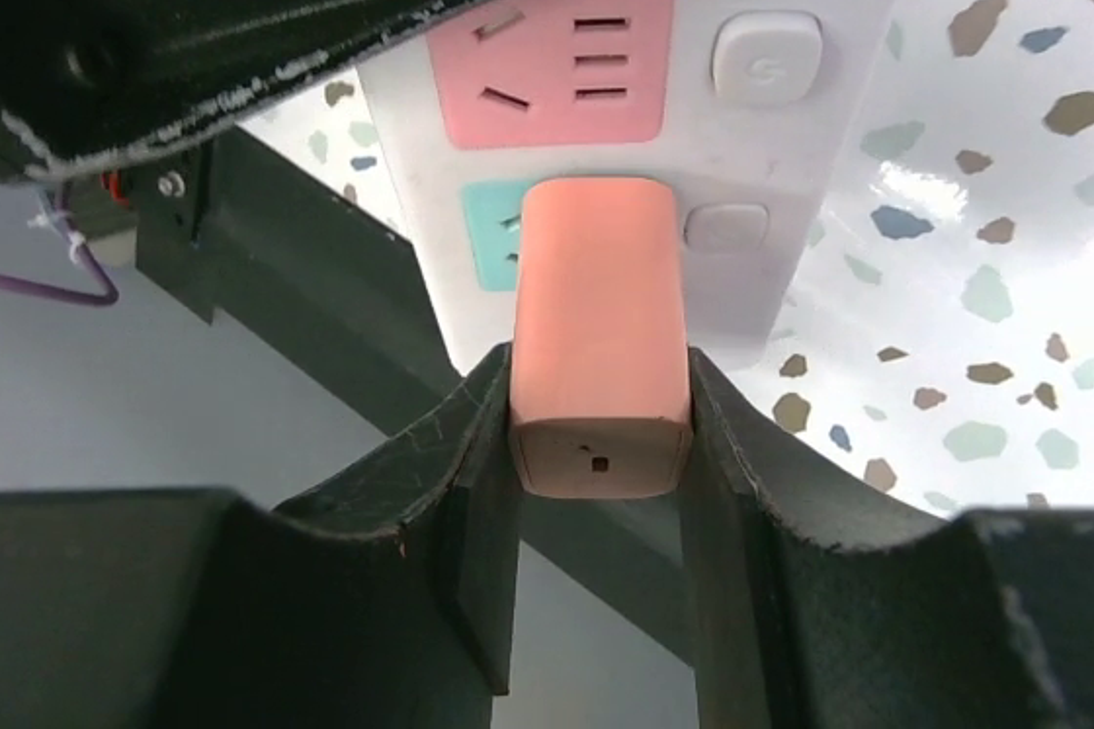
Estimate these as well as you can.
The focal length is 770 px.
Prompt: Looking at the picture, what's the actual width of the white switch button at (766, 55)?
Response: 1.6 cm.

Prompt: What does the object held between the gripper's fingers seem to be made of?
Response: Smooth plastic

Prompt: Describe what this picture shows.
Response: A dark gripper holds an orange-pink block over a white panel with pink and teal sockets, on a white speckled surface.

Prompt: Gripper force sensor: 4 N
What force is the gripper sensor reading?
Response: The gripper force sensor reads 4 N.

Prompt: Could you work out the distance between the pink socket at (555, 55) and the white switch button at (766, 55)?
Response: 3.0 cm.

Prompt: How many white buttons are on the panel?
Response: There are two white buttons on the panel.

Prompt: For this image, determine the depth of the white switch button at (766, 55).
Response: 11.0 cm.

